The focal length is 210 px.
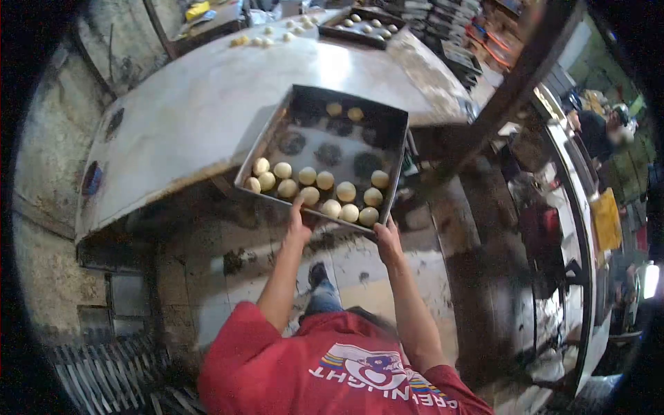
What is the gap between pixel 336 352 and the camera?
0.276m

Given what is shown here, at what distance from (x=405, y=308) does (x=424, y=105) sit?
0.721m

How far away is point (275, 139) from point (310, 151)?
138 mm

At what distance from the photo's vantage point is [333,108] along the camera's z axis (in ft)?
2.135

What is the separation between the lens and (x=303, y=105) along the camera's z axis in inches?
25.83

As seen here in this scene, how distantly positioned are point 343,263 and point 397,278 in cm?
101.7

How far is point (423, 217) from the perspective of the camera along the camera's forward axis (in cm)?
148.9

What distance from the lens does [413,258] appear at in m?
1.432

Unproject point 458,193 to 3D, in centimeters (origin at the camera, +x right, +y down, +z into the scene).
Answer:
(92.3, -14.3, 143.0)

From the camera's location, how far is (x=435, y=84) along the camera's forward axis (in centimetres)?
74.8

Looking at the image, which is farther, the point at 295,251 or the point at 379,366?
the point at 295,251

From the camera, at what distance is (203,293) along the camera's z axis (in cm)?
135.2

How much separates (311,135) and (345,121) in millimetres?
121

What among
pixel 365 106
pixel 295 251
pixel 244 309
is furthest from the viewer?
pixel 365 106

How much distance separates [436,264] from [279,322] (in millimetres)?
1321

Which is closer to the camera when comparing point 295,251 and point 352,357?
point 352,357

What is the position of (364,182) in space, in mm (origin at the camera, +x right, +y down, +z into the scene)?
(77, -87, 609)

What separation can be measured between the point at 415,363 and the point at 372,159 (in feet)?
1.838

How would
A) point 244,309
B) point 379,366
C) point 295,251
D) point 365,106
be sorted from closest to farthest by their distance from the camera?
point 379,366 < point 244,309 < point 295,251 < point 365,106

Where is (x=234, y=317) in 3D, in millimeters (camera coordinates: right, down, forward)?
(-167, 171, 286)

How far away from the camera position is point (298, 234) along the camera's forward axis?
1.636 ft

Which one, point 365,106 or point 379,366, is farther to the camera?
point 365,106

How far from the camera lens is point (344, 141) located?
646 millimetres
